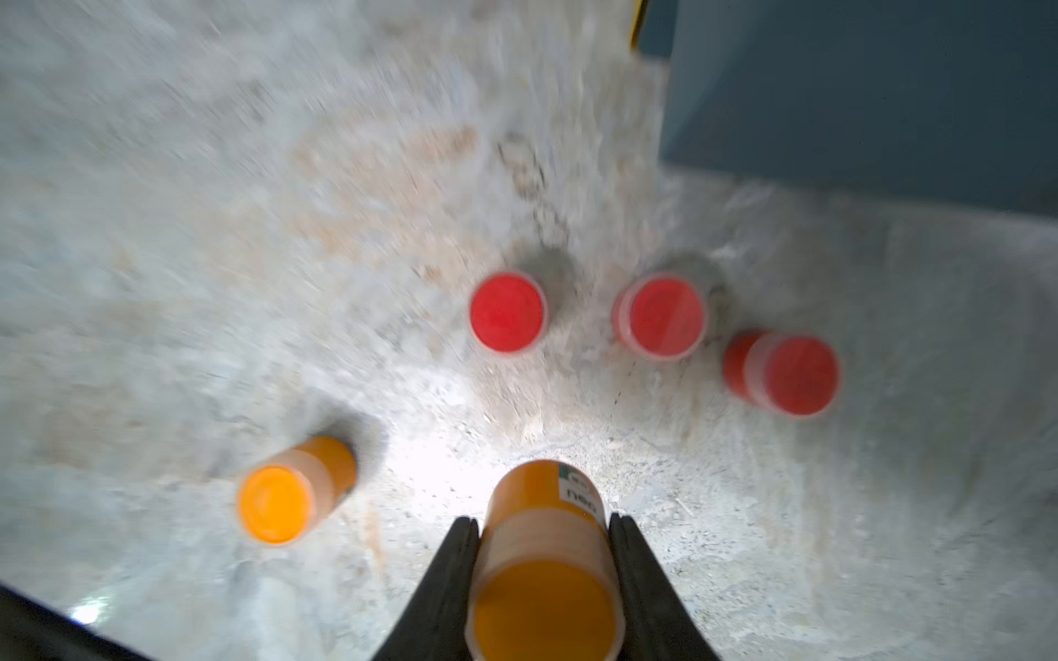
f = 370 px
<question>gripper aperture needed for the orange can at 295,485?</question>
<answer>3.1 centimeters</answer>
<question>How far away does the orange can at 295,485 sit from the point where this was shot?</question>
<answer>14.8 centimeters</answer>
